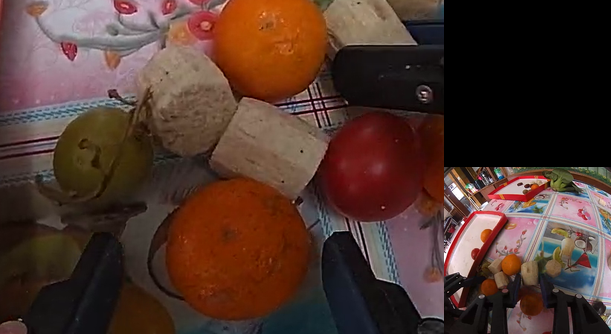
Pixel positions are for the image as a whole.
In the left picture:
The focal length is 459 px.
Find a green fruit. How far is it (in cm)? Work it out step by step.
Pixel: (100, 153)
Edges: (92, 202), (116, 107)
Size in pixels = √((116 - 92)² + (202 - 107)²) = 98 px
True size ≈ 2.5 cm
Depth = focal length · true size / size in pixels = 459 · 2.5 / 98 = 11.7 cm
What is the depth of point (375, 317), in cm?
7.9
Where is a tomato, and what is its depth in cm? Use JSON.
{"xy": [371, 165], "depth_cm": 12.0}
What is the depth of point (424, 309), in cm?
13.2
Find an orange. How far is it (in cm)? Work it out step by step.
Pixel: (237, 247)
Edges: (186, 301), (288, 198)
Size in pixels = √((288 - 186)² + (301 - 198)²) = 145 px
True size ≈ 3.5 cm
Depth = focal length · true size / size in pixels = 459 · 3.5 / 145 = 11.1 cm
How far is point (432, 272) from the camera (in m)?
0.14
